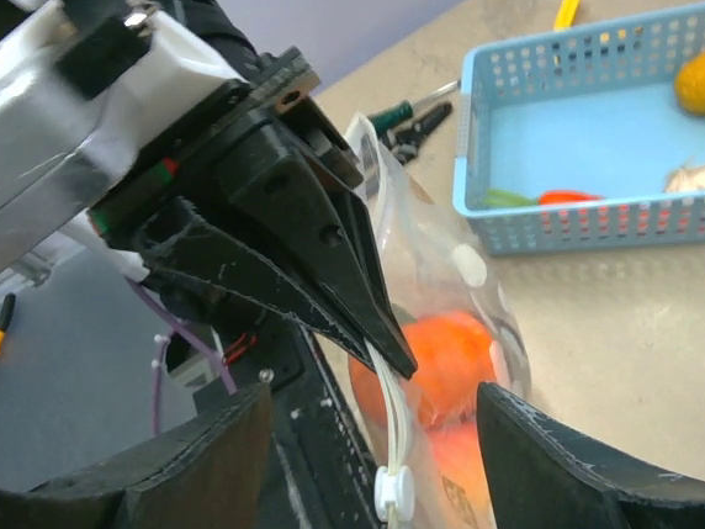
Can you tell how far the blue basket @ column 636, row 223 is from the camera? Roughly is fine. 42 centimeters
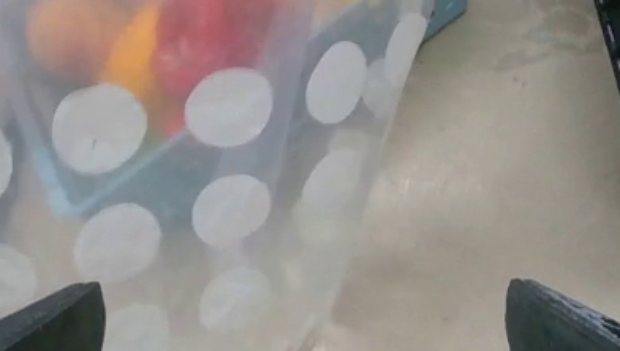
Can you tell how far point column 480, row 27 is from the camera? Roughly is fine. 45 centimeters
